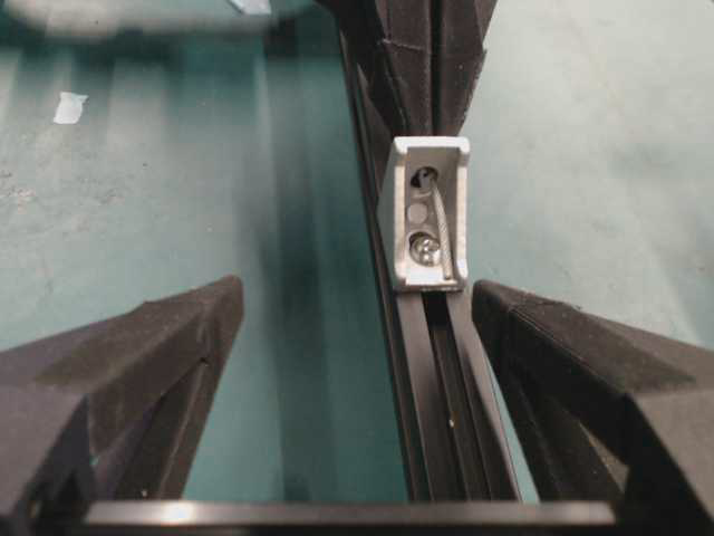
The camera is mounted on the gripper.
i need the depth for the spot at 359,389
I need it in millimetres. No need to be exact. 200 mm
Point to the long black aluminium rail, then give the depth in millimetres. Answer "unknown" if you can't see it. 446,414, 162 mm
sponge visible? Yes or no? no
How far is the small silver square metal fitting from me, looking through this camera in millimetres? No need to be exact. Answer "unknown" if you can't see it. 186 mm
